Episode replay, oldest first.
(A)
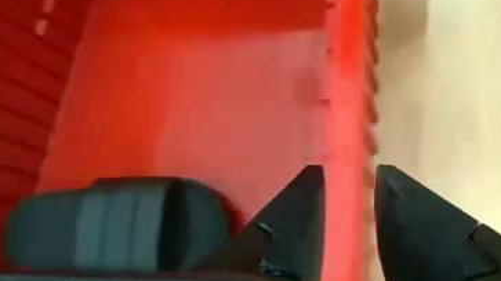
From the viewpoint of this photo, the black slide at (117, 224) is 41 cm away.
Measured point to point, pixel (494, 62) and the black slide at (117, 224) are 37 cm apart.
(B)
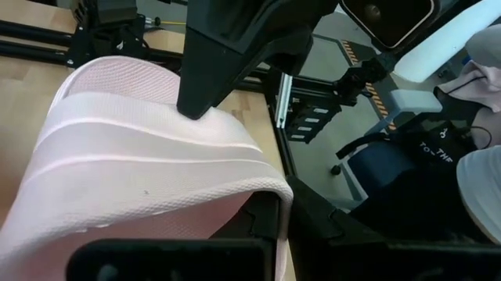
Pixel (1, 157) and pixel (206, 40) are 43 cm apart.
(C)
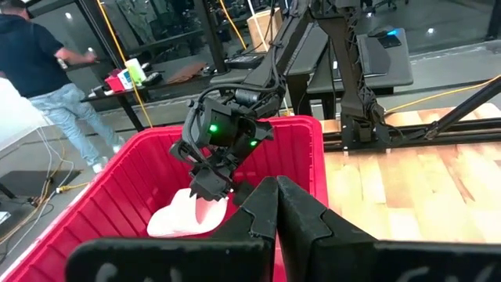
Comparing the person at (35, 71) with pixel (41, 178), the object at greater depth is pixel (41, 178).
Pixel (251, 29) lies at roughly 126 cm from the camera.
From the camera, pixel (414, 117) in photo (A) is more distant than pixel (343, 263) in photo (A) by 21 cm.
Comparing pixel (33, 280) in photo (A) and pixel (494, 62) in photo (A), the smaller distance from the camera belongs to pixel (33, 280) in photo (A).
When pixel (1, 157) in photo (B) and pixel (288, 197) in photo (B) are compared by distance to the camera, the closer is pixel (288, 197) in photo (B).
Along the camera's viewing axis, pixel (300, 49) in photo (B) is 14 cm out.
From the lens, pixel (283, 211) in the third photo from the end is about 8 cm away.
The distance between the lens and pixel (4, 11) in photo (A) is 53 cm.
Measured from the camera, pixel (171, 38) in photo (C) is 395 cm away.
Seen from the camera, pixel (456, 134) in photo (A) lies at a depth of 39 cm.
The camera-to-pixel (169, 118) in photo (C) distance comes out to 374 cm.
